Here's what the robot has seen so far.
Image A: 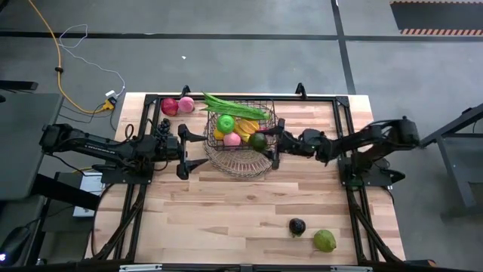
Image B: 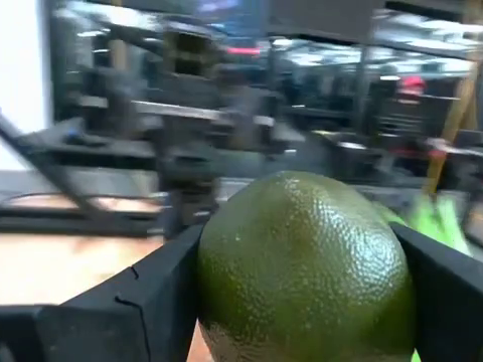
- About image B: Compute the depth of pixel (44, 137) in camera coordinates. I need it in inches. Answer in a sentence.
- The z-distance from the camera to pixel (44, 137) is 35.0 in.
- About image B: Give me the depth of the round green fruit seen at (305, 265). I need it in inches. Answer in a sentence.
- Measured from the camera, the round green fruit seen at (305, 265) is 2.9 in away.
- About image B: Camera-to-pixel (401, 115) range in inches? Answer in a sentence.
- The camera depth at pixel (401, 115) is 81.2 in.
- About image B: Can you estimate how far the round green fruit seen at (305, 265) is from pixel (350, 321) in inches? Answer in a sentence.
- The round green fruit seen at (305, 265) lies at a distance from pixel (350, 321) of about 0.6 in.
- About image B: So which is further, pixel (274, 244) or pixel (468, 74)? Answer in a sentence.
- Looking at pixel (274, 244) and pixel (468, 74), the one further back is pixel (468, 74).
